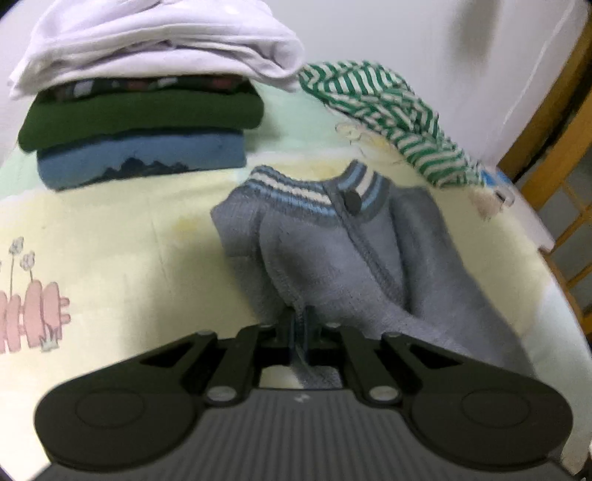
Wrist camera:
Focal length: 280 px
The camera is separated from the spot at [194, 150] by 20.7 cm.
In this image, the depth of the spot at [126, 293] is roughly 14.7 cm.
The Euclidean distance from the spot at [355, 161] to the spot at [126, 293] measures 25.3 cm.
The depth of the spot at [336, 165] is 30.5 cm.
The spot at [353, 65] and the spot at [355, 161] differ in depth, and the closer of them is the spot at [355, 161].
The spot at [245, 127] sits 20.9 cm from the camera.
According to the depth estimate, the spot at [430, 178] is 36.1 cm from the camera.
